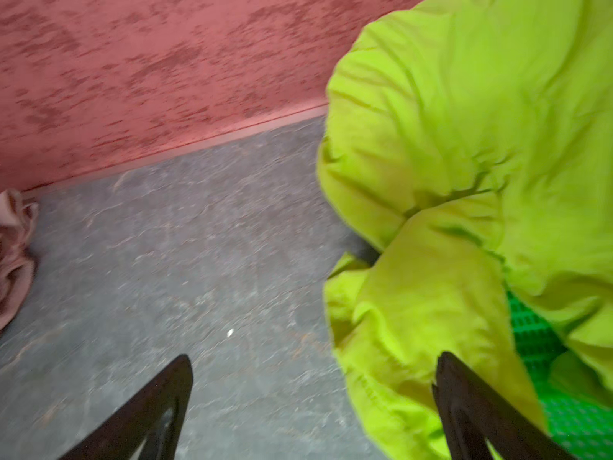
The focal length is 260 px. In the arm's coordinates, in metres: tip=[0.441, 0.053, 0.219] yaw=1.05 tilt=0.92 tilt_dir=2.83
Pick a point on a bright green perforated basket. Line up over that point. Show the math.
Bright green perforated basket: at (602, 427)
Spot straight below the gripper: (344, 360)
Offset right in the image ≈ 0.194 m
Offset up in the image ≈ -0.050 m
Image right, in the arm's axes = (cos(yaw), sin(yaw)) = (cos(1.05), sin(1.05)) = (0.498, 0.867)
Image up, in the arm's axes = (-sin(yaw), cos(yaw)) = (-0.867, 0.498)
Move = offset right · image right + offset up · image up = 0.194 · (0.498, 0.867) + (-0.050) · (-0.867, 0.498) = (0.140, 0.143) m
Target = tip + move = (0.441, 0.053) + (0.140, 0.143) = (0.581, 0.196) m
Distance to move = √(0.140² + 0.143²) = 0.200 m
Lined up before the move (within 0.02 m)? 0.200 ≥ 0.02, so no
